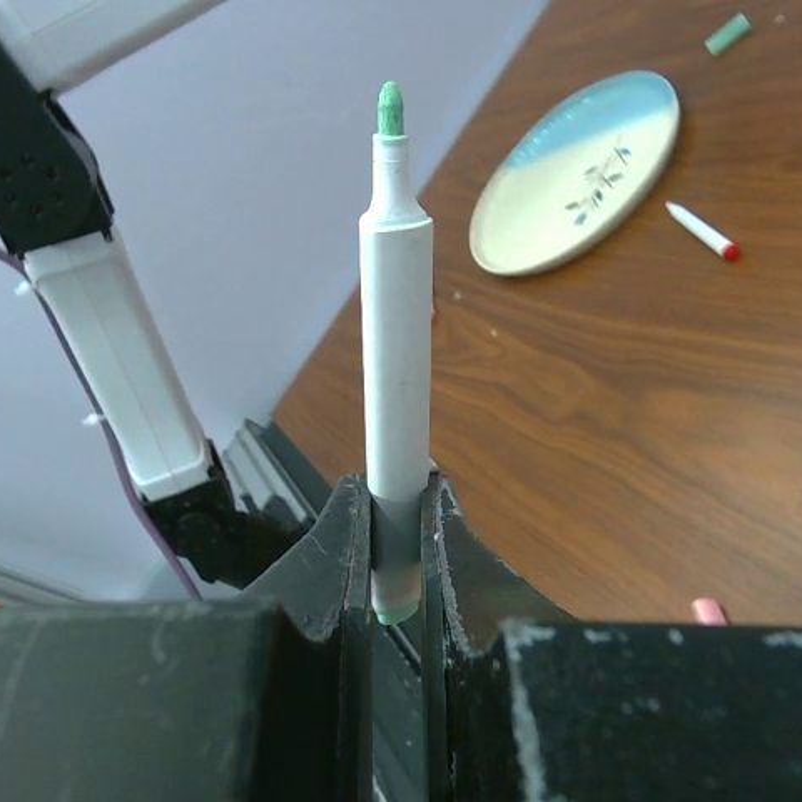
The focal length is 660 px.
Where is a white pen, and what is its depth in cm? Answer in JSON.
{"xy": [396, 226], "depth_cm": 10.6}
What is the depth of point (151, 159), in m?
0.699
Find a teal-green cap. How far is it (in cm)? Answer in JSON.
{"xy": [388, 109], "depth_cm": 10.1}
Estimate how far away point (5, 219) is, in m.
0.370
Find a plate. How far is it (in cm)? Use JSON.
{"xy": [585, 166], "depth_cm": 55.3}
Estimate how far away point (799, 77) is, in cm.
43.1
